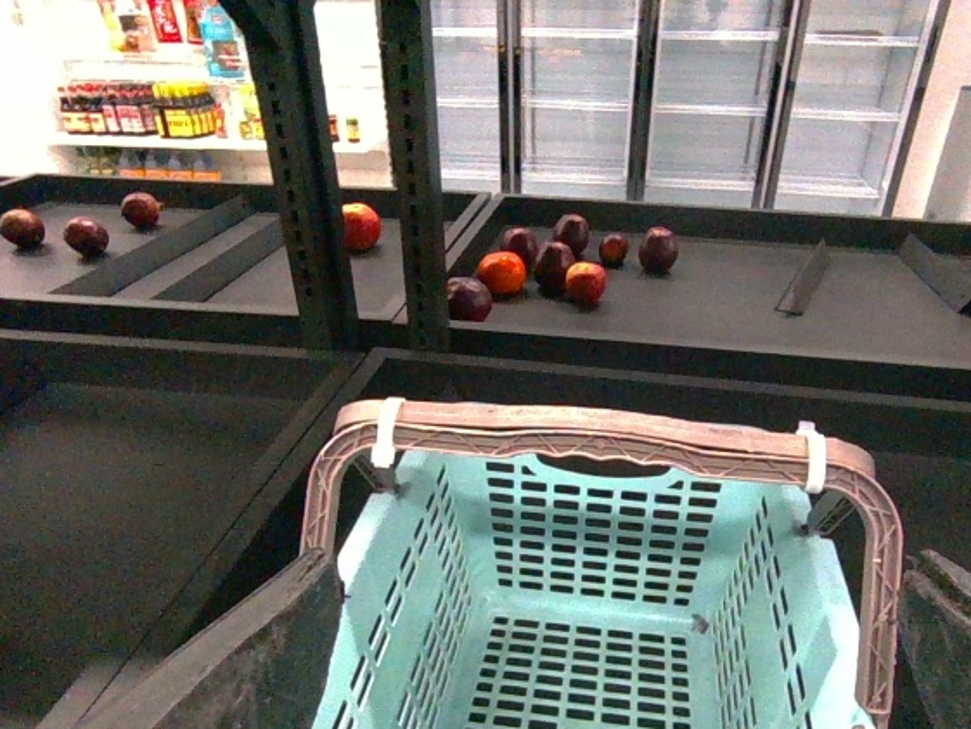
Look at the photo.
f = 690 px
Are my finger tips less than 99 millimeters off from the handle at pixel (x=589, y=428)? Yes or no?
No
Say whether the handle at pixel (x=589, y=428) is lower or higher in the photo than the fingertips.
Higher
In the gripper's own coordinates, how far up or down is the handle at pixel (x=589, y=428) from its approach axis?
Down by 98 millimeters
